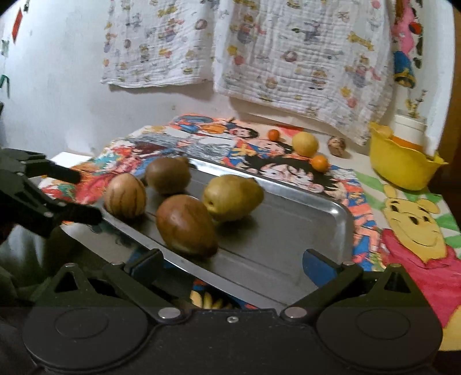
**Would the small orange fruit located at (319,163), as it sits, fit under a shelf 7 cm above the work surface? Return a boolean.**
true

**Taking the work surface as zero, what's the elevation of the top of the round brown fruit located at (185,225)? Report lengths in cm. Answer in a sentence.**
Its top is 5.0 cm up.

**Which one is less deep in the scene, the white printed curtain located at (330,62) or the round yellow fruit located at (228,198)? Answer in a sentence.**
The round yellow fruit is in front.

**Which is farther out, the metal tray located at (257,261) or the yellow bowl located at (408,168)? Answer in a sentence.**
I think the yellow bowl.

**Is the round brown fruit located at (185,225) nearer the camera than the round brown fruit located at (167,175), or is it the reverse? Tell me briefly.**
Should be the round brown fruit located at (185,225).

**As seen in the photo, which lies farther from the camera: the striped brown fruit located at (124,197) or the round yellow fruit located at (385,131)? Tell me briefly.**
The round yellow fruit, by depth.

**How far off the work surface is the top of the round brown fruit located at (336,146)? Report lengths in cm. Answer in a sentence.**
It reaches 4.1 cm.

